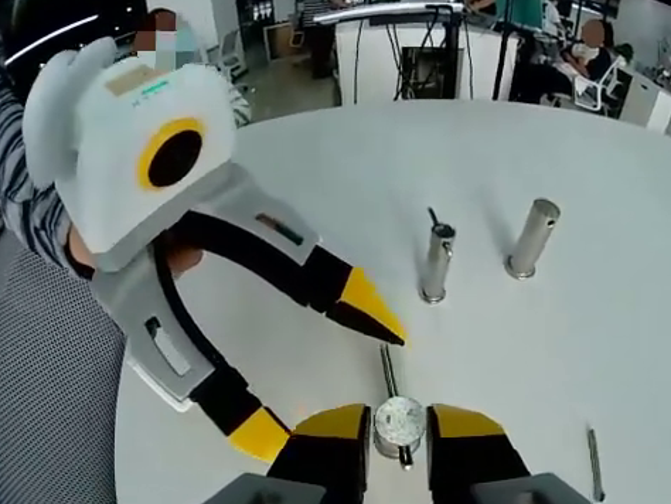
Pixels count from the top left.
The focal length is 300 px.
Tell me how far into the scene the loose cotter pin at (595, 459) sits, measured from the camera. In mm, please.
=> 95 mm
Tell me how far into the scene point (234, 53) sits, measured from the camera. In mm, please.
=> 3029 mm
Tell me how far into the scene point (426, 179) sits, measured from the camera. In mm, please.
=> 293 mm
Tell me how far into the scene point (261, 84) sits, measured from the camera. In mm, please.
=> 3389 mm
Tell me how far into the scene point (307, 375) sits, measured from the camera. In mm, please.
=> 177 mm
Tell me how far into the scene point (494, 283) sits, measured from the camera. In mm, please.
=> 198 mm
